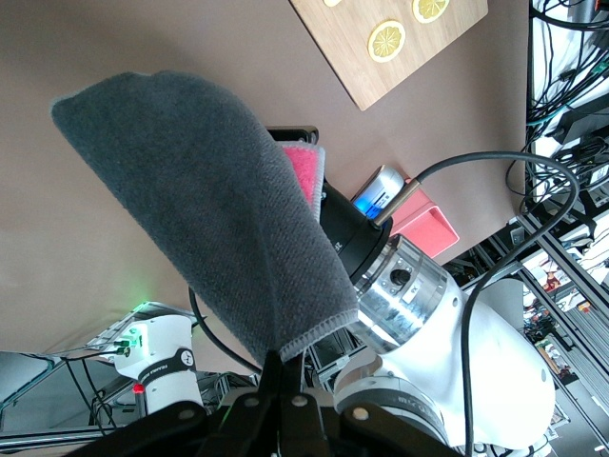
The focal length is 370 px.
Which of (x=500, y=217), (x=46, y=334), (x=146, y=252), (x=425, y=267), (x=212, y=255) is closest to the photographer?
(x=212, y=255)

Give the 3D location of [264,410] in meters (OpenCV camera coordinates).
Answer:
(-0.013, 0.054, 0.112)

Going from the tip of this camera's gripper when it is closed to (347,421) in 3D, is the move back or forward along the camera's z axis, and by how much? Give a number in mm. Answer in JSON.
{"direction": "back", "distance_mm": 57}

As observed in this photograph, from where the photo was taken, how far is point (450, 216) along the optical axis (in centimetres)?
110.4

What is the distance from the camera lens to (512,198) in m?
1.178

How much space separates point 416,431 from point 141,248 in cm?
69.9

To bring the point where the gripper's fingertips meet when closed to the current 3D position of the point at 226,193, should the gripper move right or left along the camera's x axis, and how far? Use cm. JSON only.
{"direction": "left", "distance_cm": 3.1}

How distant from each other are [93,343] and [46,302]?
0.717 feet

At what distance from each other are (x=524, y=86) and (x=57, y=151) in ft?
2.833

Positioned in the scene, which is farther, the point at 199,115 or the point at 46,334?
the point at 46,334

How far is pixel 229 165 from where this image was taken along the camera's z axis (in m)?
0.195

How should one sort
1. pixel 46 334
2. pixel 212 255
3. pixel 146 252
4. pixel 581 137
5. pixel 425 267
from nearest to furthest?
pixel 212 255, pixel 425 267, pixel 146 252, pixel 46 334, pixel 581 137

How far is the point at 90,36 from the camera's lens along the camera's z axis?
0.412 m

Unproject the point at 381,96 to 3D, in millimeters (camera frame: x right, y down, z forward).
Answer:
(127, -235, 636)

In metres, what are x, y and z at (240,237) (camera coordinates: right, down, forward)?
(-0.033, 0.002, 0.183)

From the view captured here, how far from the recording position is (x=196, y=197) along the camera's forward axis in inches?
7.59

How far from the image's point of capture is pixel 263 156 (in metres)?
0.193

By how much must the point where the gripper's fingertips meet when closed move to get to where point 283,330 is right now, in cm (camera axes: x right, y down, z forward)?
(0.0, -2.0, -0.6)

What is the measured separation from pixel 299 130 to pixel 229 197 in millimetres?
124

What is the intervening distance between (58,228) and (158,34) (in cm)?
36.1

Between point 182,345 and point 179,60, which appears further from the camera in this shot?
point 182,345

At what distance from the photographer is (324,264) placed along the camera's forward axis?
0.172 m

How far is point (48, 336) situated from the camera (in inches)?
31.75

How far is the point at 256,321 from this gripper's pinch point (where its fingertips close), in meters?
0.026

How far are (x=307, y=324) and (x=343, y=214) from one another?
184 millimetres

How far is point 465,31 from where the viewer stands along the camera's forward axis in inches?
23.76

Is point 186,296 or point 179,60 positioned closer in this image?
point 179,60
